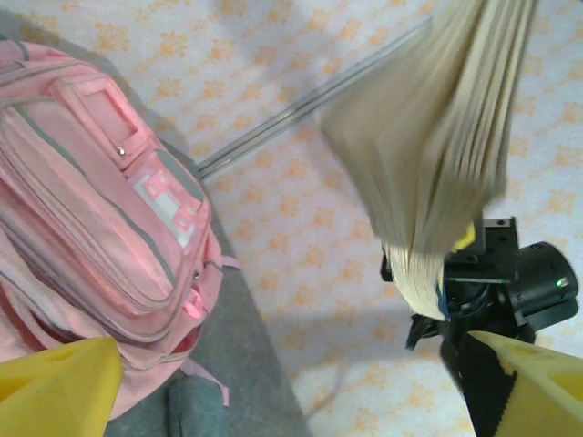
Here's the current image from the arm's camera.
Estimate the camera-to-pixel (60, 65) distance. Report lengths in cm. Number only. 43
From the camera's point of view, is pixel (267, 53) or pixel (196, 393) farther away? pixel (267, 53)
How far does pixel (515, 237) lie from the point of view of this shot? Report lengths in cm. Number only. 27
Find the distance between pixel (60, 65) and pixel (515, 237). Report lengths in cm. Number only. 51
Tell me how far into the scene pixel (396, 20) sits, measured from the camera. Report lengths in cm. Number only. 78
